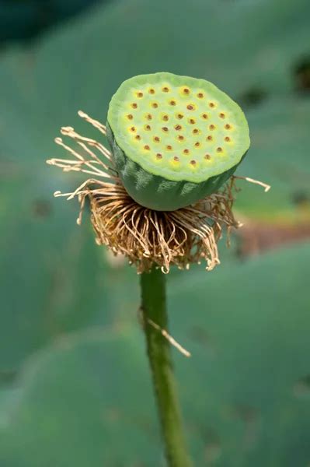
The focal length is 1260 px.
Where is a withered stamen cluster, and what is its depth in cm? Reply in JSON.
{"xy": [141, 220], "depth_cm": 67.8}
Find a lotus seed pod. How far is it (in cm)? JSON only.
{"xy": [175, 139], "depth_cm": 64.5}
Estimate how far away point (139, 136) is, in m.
0.636
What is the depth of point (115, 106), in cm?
64.6
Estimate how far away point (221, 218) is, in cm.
69.6
